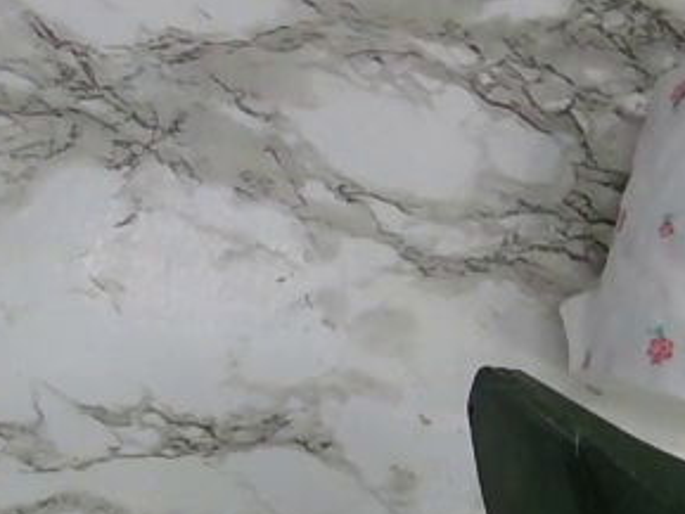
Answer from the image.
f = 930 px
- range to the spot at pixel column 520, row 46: 39 centimeters.
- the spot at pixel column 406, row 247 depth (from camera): 38 centimeters.
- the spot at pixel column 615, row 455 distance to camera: 11 centimeters.
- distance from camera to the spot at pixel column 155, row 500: 36 centimeters.
